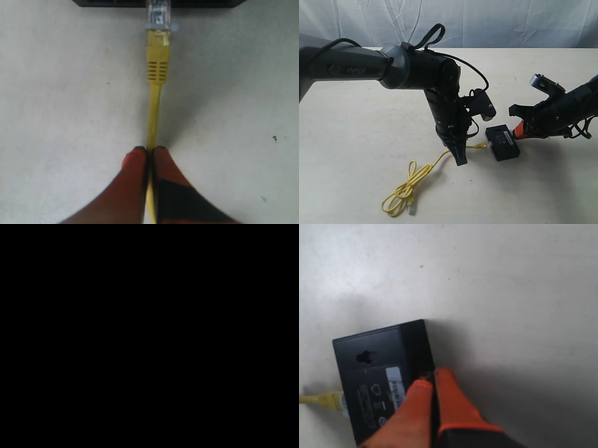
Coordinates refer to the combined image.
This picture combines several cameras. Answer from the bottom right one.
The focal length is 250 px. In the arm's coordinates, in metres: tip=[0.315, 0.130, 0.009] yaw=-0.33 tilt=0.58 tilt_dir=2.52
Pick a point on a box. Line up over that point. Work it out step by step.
Box: pixel (376, 374)
Going straight down, the gripper lands at: (460, 373)
Error right in the image ≈ -0.030 m
Error up in the image ≈ 0.004 m
Image right, in the arm's axes = (cos(yaw), sin(yaw)) = (cos(-0.33), sin(-0.33)) = (0.946, -0.324)
Image up, in the arm's axes = (-sin(yaw), cos(yaw)) = (0.324, 0.946)
Move = error right × image right + error up × image up = -0.030 × (0.946, -0.324) + 0.004 × (0.324, 0.946) = (-0.027, 0.014) m
New position = tip + move = (0.315, 0.130) + (-0.027, 0.014) = (0.288, 0.144) m
Distance to move = √((-0.027)² + 0.014²) = 0.030 m
Lined up already (within 0.02 m)? 0.030 ≥ 0.02, so no
